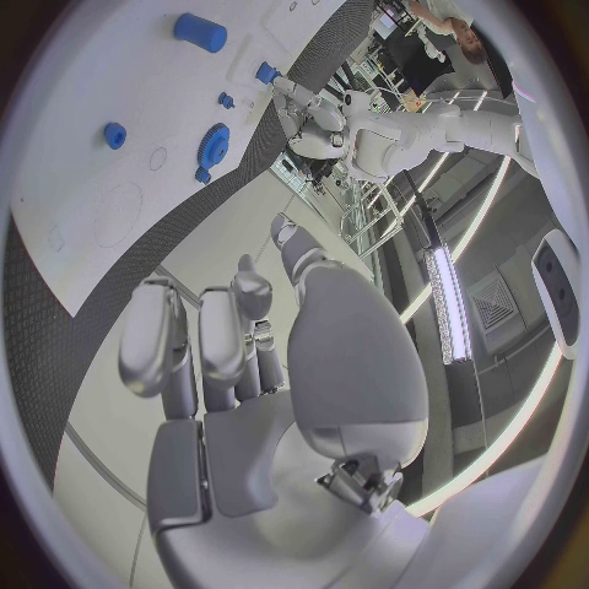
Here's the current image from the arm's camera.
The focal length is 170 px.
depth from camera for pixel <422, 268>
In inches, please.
84.7 in
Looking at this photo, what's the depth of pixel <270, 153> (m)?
0.558 m
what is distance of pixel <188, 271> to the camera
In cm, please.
91.4 cm
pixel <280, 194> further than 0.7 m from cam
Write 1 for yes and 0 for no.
1
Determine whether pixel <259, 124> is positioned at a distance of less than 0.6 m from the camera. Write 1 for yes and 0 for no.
1
